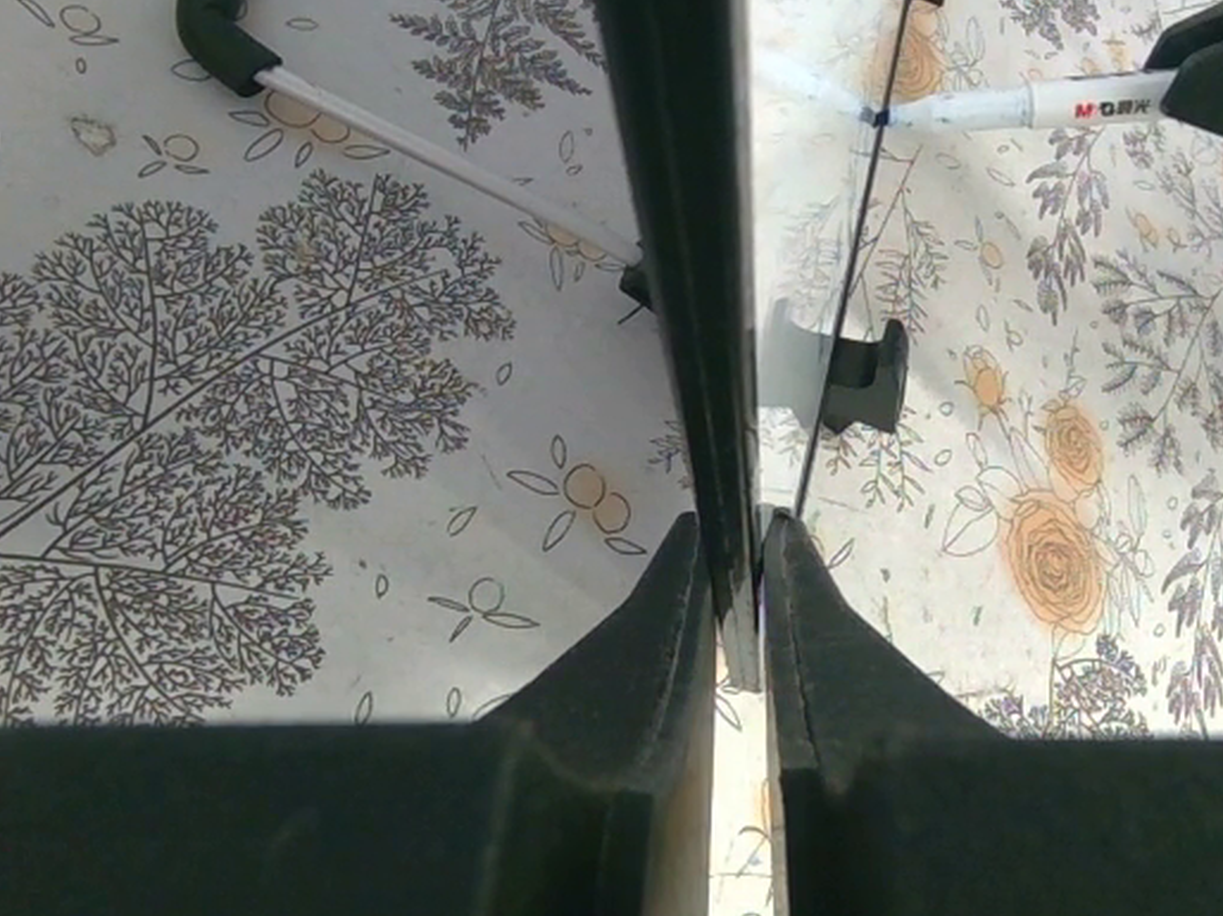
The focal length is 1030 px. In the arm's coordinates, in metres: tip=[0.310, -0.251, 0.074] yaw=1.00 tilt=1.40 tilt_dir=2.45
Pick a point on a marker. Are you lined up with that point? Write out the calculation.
Marker: at (1100, 98)
Spot straight below the gripper: (559, 634)
Error right in the image ~ 0.067 m
Error up in the image ~ 0.099 m
Image right, in the arm's axes = (cos(yaw), sin(yaw)) = (cos(1.00), sin(1.00)) = (0.540, 0.841)
Image up, in the arm's axes = (-sin(yaw), cos(yaw)) = (-0.841, 0.540)
Move = error right * image right + error up * image up = 0.067 * (0.540, 0.841) + 0.099 * (-0.841, 0.540) = (-0.047, 0.110) m
New position = tip + move = (0.310, -0.251) + (-0.047, 0.110) = (0.263, -0.141) m
Length of the move = sqrt((-0.047)**2 + 0.110**2) = 0.120 m
Lined up (within 0.02 m)? 0.120 >= 0.02, so no
